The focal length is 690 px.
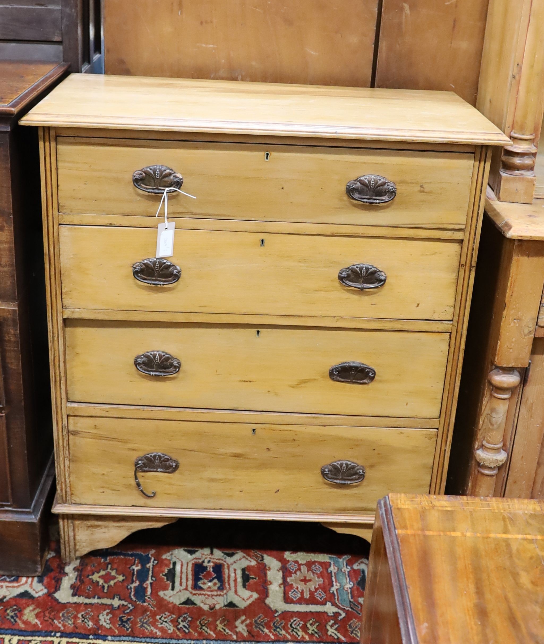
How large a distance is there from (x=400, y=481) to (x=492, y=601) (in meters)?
0.94

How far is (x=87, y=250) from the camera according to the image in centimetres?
160

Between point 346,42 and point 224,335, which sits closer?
point 224,335

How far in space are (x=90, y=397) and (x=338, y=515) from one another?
0.73 metres

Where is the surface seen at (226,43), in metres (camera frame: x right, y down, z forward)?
(-0.13, -0.81, 2.01)

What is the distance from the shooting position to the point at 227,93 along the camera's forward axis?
1798 millimetres

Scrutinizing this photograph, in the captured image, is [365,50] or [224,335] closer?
[224,335]

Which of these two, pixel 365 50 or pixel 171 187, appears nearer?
pixel 171 187

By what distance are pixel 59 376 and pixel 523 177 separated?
1251 mm

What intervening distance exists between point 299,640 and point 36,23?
5.73ft

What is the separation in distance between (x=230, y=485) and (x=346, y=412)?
37cm

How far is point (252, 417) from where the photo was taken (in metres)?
1.77

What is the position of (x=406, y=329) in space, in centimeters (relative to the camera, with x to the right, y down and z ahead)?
(33, 2, 168)

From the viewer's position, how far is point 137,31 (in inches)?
78.7

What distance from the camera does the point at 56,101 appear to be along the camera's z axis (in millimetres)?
1573

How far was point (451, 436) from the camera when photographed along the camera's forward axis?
1804 millimetres

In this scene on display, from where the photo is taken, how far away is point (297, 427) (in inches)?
70.1

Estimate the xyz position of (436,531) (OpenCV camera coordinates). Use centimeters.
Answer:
(24, 31, 101)

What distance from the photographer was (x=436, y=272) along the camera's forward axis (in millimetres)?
1629

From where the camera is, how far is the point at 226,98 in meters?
1.72

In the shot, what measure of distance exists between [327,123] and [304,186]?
143mm
